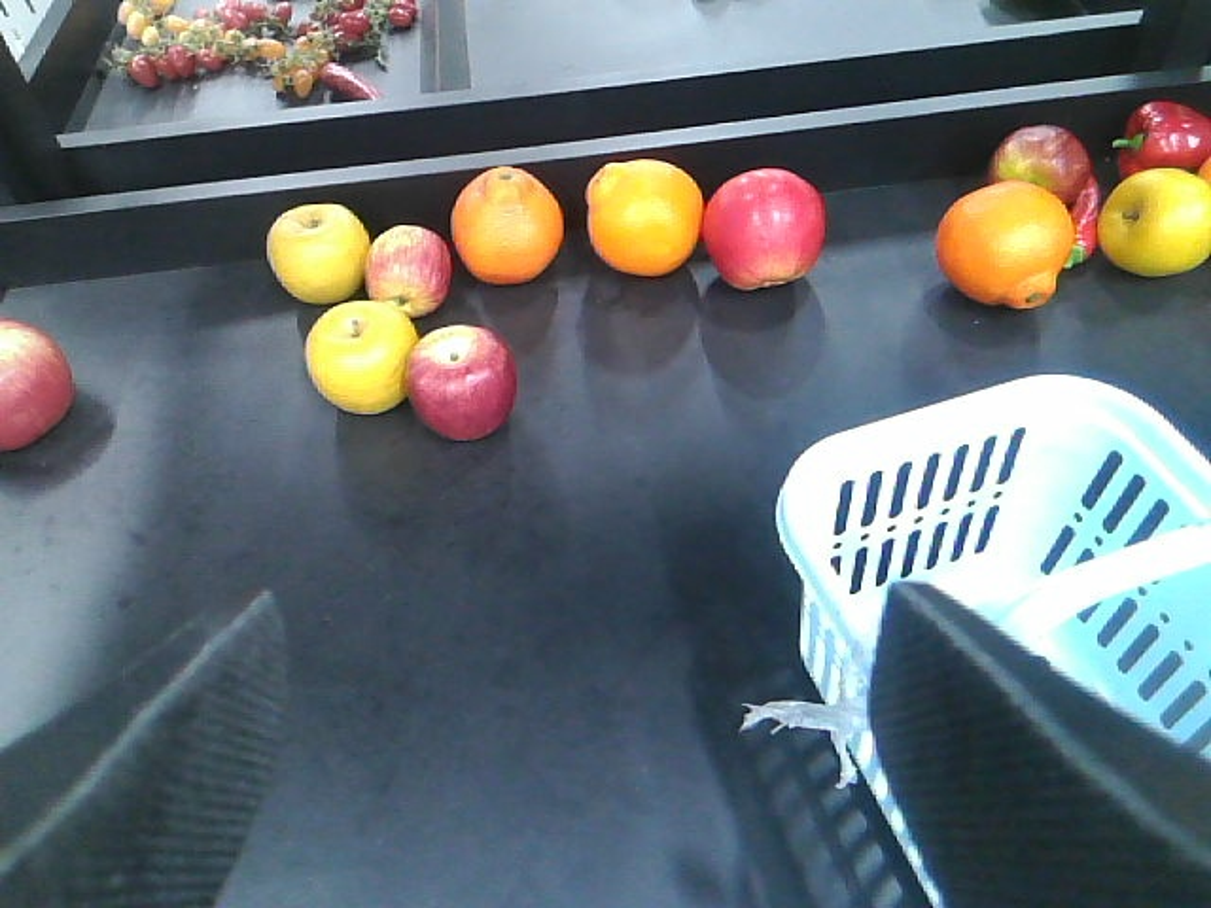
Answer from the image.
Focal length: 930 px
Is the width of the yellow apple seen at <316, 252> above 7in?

no

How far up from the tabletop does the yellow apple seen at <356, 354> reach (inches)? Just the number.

2.6

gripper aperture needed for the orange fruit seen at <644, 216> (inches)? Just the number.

3.5

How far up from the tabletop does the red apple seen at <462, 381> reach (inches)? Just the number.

2.6

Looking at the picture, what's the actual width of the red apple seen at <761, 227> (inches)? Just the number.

3.6

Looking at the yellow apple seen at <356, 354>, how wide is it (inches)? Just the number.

2.8

